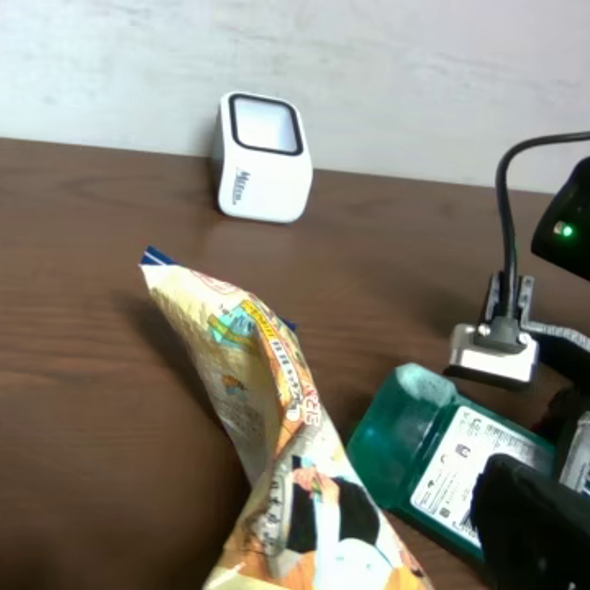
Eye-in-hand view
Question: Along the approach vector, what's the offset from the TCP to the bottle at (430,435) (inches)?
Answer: 5.5 inches.

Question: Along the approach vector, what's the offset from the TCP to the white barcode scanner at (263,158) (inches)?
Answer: 16.8 inches.

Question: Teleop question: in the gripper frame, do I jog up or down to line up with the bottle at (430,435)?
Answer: It's down.

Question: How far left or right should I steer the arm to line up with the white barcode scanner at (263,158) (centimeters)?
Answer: Roughly 4.2 centimeters right.

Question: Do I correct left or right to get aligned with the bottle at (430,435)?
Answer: right

